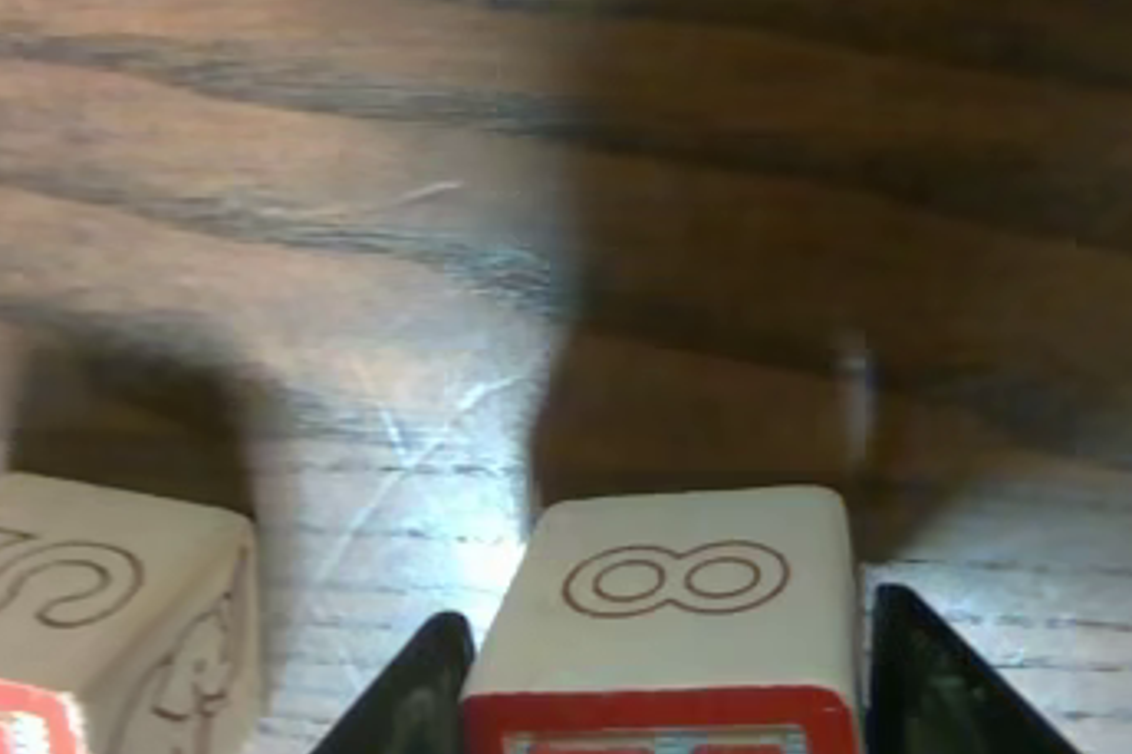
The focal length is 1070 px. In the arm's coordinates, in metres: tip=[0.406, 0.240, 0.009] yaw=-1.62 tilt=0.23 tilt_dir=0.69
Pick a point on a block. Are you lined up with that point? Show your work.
Block: pixel (14, 683)
Where the gripper would land: (642, 696)
Error right in the picture ~ -0.049 m
Error up in the picture ~ 0.005 m
Picture right, in the arm's axes = (cos(yaw), sin(yaw)) = (cos(-1.62), sin(-1.62)) = (-0.049, -0.999)
Picture up, in the arm's axes = (-sin(yaw), cos(yaw)) = (0.999, -0.049)
Move = error right * picture right + error up * picture up = -0.049 * (-0.049, -0.999) + 0.005 * (0.999, -0.049) = (0.007, 0.049) m
New position = tip + move = (0.406, 0.240) + (0.007, 0.049) = (0.413, 0.289) m
Length of the move = sqrt(0.007**2 + 0.049**2) = 0.049 m
Lined up (within 0.02 m)? 0.049 >= 0.02, so no
